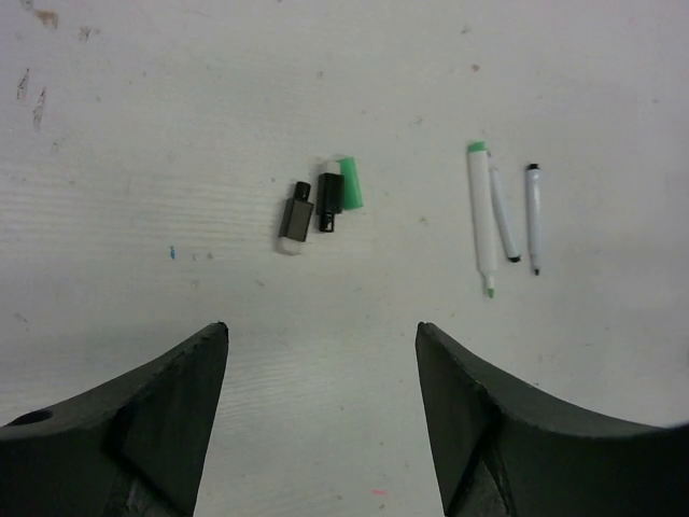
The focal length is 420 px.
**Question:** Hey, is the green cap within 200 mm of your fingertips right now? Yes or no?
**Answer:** yes

